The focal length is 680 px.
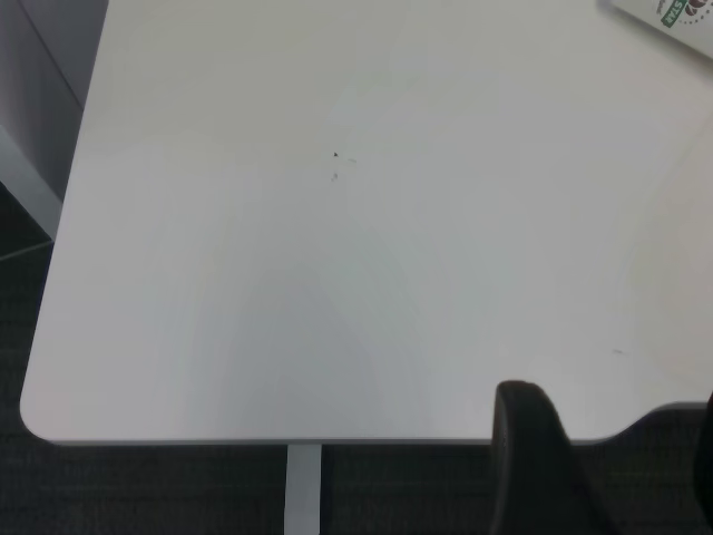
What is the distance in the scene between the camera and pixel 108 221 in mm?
560

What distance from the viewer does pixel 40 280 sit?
1.495m

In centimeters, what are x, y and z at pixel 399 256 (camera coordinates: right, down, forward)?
(2.8, -1.5, 53.8)

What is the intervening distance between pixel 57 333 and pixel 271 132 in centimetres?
23.8

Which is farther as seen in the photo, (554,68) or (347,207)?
(554,68)

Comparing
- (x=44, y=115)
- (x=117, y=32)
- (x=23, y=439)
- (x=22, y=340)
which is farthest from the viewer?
(x=22, y=340)

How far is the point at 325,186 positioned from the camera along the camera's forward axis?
56.8 cm

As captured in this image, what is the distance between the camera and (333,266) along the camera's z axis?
0.536 metres

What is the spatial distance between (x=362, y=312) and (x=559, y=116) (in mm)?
247

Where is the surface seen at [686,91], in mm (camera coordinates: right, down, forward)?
(278, -159, 595)

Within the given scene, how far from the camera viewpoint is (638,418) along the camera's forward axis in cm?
48.1

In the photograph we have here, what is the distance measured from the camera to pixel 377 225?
55.1 centimetres

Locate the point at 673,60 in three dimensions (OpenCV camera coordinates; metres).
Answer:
(0.272, -0.189, 0.607)

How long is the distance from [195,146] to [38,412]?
24.7 centimetres

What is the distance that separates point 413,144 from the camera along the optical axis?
1.915 feet

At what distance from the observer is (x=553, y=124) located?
0.588m

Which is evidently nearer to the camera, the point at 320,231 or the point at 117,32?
the point at 320,231

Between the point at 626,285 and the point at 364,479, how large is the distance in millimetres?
884

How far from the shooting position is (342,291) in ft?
1.729

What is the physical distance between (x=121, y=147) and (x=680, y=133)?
1.554 ft

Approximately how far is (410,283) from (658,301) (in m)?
0.186

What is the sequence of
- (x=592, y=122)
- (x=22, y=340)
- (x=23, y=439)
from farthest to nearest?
(x=22, y=340), (x=23, y=439), (x=592, y=122)

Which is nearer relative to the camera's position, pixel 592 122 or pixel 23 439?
pixel 592 122
